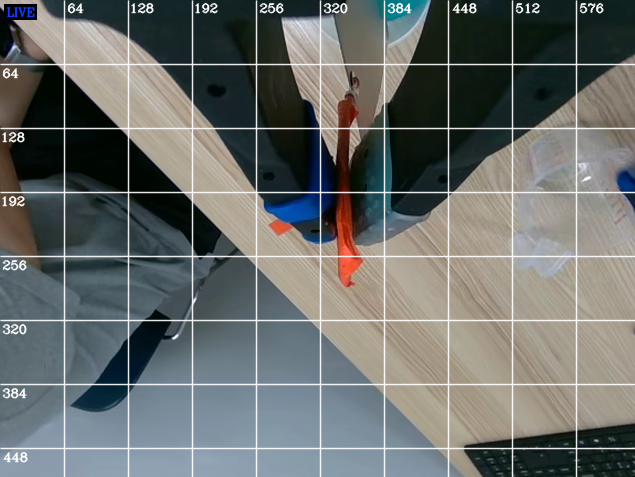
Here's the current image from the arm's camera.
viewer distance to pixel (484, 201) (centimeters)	46
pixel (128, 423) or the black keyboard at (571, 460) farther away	pixel (128, 423)
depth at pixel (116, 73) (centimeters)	46
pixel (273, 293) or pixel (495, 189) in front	pixel (495, 189)
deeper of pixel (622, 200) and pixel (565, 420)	pixel (565, 420)
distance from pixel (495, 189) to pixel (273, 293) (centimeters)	78
